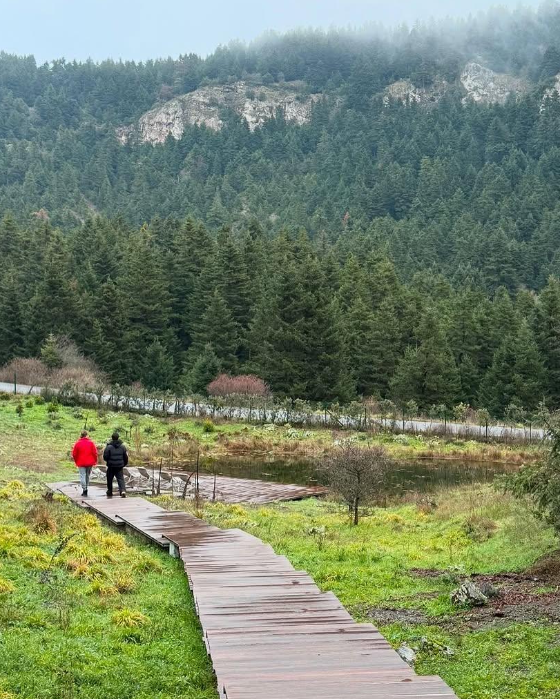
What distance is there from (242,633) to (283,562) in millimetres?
3715

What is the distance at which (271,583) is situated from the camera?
432 inches

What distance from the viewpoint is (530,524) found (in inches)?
612

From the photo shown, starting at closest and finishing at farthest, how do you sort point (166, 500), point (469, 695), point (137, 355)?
1. point (469, 695)
2. point (166, 500)
3. point (137, 355)

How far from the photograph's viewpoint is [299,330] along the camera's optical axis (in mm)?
56546

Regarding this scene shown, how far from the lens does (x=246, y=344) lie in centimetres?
6279

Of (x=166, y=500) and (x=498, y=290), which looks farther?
(x=498, y=290)

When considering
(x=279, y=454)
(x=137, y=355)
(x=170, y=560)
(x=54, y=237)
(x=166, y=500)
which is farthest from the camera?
(x=54, y=237)

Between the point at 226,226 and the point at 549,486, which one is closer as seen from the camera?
the point at 549,486

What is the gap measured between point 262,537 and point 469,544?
13.8 feet

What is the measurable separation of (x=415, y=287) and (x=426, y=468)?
3897 centimetres

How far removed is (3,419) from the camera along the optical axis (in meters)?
36.4

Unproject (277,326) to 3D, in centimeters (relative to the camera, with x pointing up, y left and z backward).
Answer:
(163, 19, -5830)

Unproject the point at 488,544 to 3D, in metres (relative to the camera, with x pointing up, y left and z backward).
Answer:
(-3.84, -4.10, -15.88)

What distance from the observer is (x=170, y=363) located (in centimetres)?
6371

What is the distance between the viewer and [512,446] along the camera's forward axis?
39.7 metres

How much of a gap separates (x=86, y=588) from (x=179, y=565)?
248 centimetres

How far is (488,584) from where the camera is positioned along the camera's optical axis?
11922mm

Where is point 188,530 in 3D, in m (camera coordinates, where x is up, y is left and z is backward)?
(-3.40, 1.70, -15.38)

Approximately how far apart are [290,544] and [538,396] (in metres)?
41.9

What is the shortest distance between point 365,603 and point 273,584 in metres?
1.52

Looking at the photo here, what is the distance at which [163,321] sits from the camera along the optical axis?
220ft
